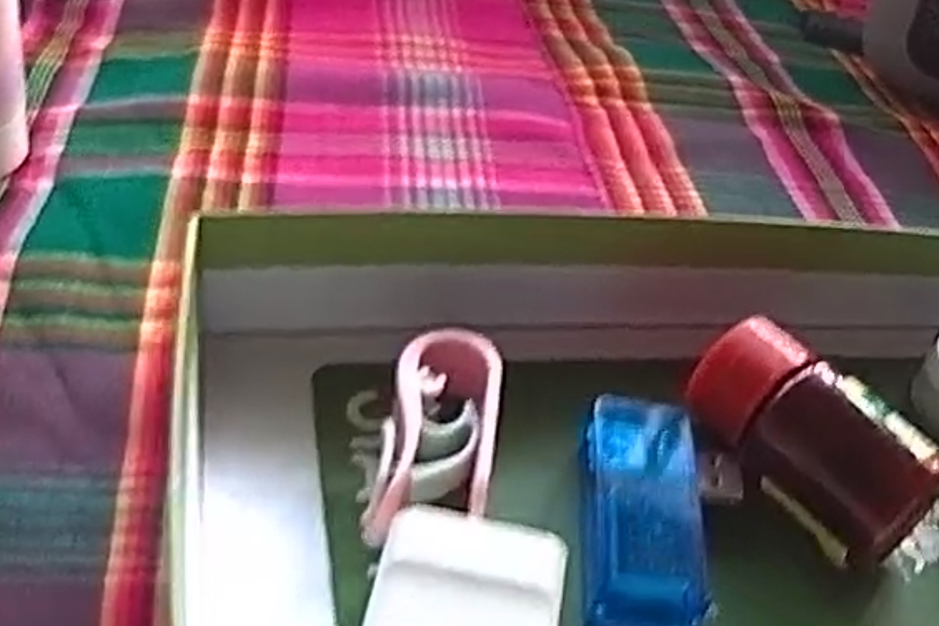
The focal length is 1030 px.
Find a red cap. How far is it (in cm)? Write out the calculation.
Position in the image: (756, 360)
Edges: (698, 422), (785, 330)
Span in pixels = sqrt((785 - 698)^2 + (422 - 330)^2) = 127 px
Physical span ≈ 2.8 cm
Distance = focal length * physical span / span in pixels = 1030 * 2.8 / 127 = 22.7 cm
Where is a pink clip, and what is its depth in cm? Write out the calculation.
Position in the image: (452, 360)
Edges: (384, 430), (491, 454)
Span in pixels = sqrt((491 - 384)^2 + (454 - 430)^2) = 110 px
Physical span ≈ 2.2 cm
Distance = focal length * physical span / span in pixels = 1030 * 2.2 / 110 = 20.6 cm
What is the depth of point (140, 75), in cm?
30.3
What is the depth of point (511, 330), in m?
0.247
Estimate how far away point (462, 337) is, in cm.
21.8
